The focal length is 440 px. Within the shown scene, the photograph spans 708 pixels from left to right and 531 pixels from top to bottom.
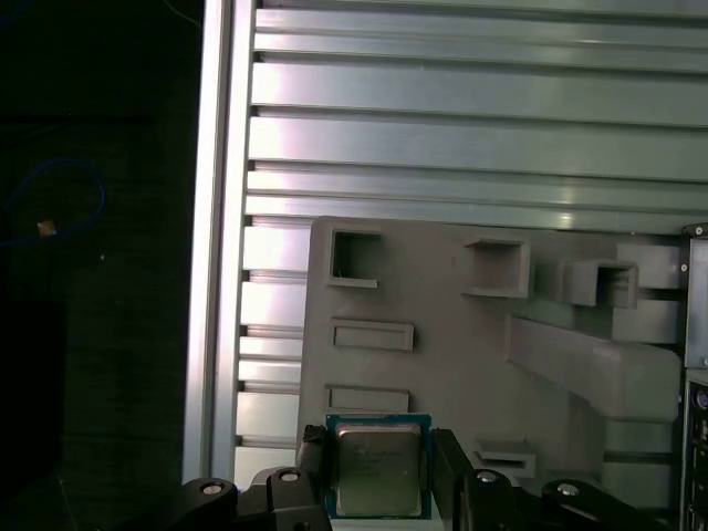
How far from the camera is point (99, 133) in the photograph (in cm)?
116.1

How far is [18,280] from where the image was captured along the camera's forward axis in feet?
3.808

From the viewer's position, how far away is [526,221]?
314 millimetres

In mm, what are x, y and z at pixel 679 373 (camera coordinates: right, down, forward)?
(127, 40, 169)

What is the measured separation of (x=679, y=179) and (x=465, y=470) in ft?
1.014

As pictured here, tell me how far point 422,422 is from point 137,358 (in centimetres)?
117.8

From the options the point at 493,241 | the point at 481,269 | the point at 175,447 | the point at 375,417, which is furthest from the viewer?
the point at 175,447

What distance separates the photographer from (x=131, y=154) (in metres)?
1.162

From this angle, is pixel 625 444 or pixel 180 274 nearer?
pixel 625 444

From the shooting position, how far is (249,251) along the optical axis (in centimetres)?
31.5

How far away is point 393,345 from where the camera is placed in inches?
11.73

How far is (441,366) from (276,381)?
11.9cm

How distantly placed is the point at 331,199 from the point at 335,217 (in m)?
0.015

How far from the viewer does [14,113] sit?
1149 mm

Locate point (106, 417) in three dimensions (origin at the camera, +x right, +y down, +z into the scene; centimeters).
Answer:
(-65.9, 39.1, 115.2)

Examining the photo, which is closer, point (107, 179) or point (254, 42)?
point (254, 42)

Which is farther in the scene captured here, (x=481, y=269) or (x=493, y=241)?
(x=481, y=269)

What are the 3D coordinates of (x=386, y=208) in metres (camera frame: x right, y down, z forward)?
(0.023, -0.045, 0.315)

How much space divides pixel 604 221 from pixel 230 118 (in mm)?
281

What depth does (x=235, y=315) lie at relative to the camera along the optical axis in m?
0.314

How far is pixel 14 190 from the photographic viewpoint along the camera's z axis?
1.159 metres

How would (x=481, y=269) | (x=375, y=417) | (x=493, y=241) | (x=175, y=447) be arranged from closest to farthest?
1. (x=375, y=417)
2. (x=493, y=241)
3. (x=481, y=269)
4. (x=175, y=447)

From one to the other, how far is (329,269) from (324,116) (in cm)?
12.1
